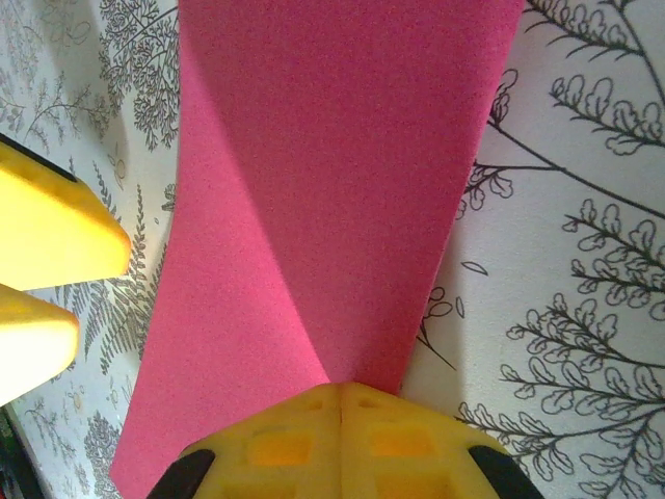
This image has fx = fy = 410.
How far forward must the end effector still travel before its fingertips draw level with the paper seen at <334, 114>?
2.2 centimeters

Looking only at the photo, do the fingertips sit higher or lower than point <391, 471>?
Higher

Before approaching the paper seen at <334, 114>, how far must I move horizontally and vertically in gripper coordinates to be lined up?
Left 0.1 centimeters, up 6.1 centimeters

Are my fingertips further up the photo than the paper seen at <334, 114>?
No

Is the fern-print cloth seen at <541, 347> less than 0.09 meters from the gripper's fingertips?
Yes

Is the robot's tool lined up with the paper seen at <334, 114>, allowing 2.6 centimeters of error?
No

